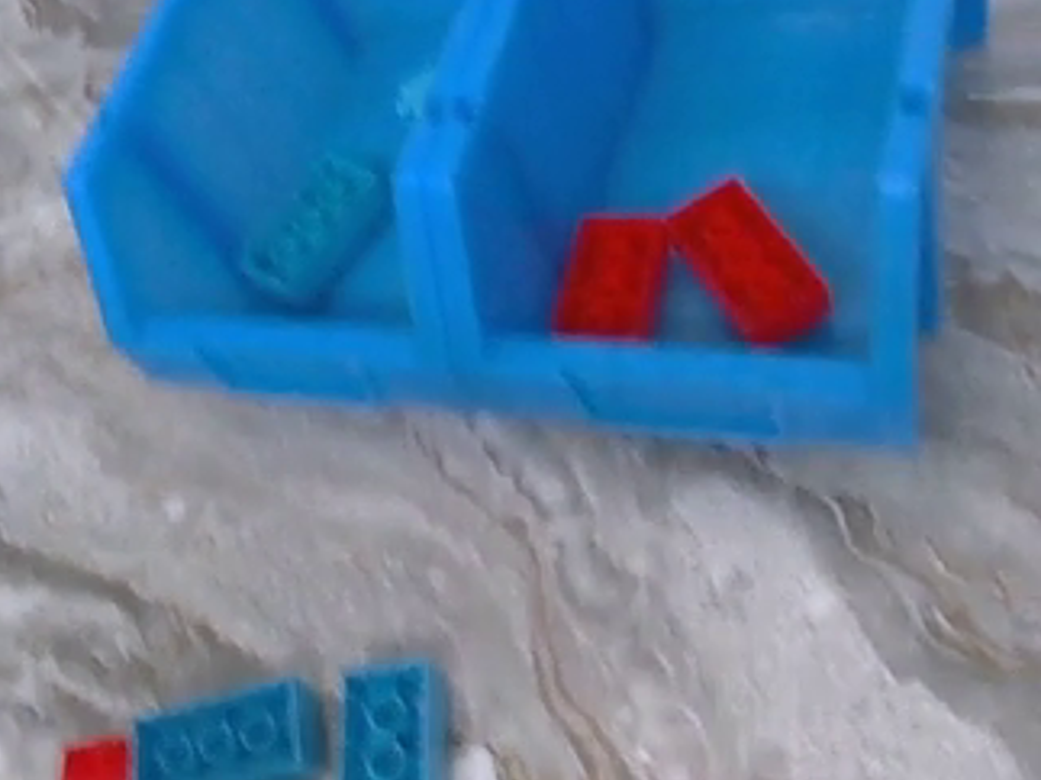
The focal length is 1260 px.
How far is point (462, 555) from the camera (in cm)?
46.1
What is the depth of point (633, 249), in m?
0.47
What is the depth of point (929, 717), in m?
0.38
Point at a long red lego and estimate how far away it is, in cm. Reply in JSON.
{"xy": [746, 259], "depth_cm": 45.4}
